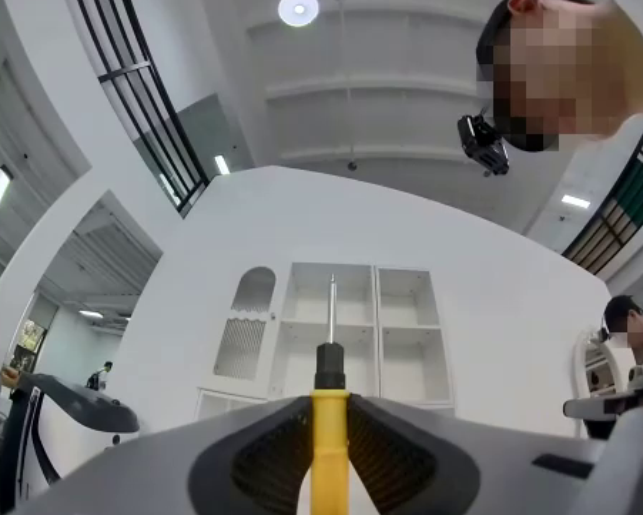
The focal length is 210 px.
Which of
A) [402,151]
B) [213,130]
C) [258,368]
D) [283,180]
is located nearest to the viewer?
[258,368]

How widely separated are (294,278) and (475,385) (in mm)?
1080

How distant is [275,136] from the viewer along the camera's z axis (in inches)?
187.04

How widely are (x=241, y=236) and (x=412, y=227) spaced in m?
1.350

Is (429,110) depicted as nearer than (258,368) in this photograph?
No

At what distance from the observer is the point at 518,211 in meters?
4.976

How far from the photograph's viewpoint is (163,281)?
1.534 meters

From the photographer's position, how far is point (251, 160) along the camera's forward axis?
385.2 cm

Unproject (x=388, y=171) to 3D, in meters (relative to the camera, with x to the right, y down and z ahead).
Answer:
(1.597, -2.103, 5.037)

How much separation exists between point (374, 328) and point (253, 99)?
15.219 ft

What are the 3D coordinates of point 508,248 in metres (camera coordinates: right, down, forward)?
(1.414, -0.114, 1.345)

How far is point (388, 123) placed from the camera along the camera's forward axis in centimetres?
432.4

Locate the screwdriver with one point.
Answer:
(328, 480)

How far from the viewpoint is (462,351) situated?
36.32 inches

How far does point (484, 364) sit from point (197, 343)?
1627mm

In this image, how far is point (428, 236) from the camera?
1.490 m

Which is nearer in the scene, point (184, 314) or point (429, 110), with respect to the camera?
point (184, 314)

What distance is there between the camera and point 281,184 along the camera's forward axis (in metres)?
2.224
